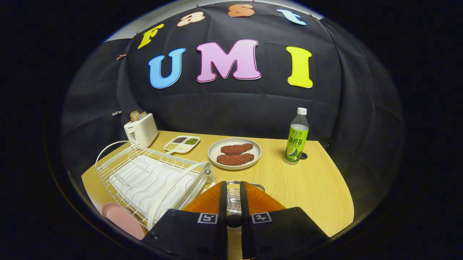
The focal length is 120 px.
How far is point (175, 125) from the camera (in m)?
0.709
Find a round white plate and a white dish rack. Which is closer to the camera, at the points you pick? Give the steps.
Round white plate: pixel (233, 141), depth ~ 51.9 cm
White dish rack: pixel (154, 181), depth ~ 28.2 cm
Compare the depths: 28.2 < 51.9
Closer to the camera: white dish rack
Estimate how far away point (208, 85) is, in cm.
57.6
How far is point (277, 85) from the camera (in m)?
0.533
